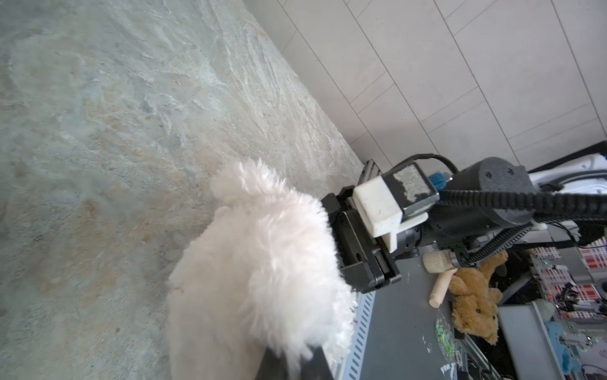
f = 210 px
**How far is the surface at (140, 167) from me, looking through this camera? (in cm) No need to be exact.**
27

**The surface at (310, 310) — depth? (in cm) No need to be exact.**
7

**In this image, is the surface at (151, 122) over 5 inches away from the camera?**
Yes

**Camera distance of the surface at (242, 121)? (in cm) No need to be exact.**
41

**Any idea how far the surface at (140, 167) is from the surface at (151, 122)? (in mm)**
71

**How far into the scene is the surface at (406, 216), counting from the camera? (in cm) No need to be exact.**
14

